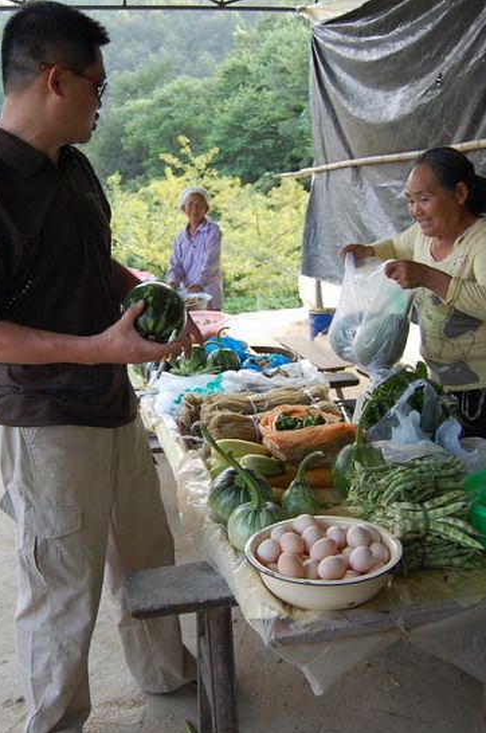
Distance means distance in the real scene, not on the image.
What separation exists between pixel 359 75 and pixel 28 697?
5.43m

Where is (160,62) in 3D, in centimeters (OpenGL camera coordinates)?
(-310, 1144, -2720)

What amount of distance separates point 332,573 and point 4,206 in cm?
127

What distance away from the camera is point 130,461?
244 cm

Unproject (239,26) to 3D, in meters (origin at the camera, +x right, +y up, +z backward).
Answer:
(-0.13, 13.11, -27.89)

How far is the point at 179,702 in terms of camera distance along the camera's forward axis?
274cm

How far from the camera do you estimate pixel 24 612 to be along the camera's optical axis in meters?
2.27

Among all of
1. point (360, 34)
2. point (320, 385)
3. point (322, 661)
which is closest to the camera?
point (322, 661)

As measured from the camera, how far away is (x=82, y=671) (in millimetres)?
2346

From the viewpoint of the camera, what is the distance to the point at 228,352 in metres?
4.10

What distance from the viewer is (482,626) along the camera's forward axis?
1951 mm

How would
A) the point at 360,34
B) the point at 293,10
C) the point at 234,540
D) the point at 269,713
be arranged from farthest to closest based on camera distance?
the point at 293,10 → the point at 360,34 → the point at 269,713 → the point at 234,540

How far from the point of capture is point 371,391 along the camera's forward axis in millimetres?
2616

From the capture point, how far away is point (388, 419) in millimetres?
2443

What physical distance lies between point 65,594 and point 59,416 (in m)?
0.55

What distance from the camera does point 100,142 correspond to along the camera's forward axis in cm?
2553

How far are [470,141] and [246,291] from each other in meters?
11.1

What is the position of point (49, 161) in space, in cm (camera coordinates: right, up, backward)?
(-56, 59, -208)

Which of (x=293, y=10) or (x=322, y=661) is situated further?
(x=293, y=10)

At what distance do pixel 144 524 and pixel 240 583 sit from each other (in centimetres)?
73

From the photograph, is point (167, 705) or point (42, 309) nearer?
point (42, 309)

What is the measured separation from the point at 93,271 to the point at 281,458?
93cm
